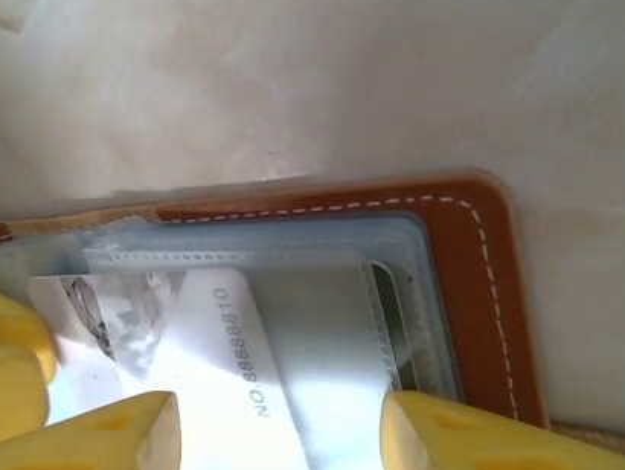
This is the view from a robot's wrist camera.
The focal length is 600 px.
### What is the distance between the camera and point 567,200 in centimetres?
7.7 cm from the camera.

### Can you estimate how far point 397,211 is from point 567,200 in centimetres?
Estimated: 2.2 cm.

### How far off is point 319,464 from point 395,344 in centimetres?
Just about 3.2 cm.

